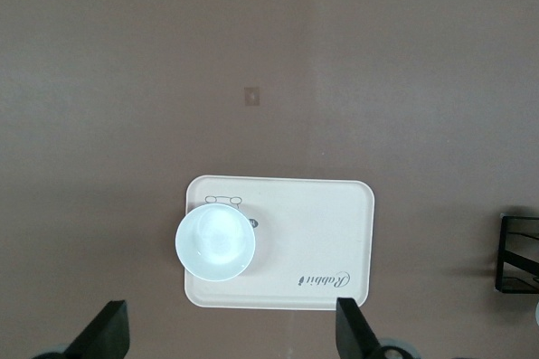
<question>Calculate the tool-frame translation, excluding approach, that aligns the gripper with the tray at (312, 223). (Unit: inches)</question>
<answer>4.0 inches right, then 2.3 inches down</answer>
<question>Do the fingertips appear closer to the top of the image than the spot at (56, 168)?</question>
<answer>no</answer>
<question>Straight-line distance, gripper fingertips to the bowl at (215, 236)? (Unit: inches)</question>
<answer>15.9 inches</answer>
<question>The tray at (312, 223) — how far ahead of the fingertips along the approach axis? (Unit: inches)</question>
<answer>16.3 inches</answer>
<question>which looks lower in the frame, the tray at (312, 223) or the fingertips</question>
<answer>the fingertips</answer>
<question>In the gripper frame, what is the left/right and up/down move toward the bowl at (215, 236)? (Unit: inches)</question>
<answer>2.2 inches left, then 2.9 inches down</answer>
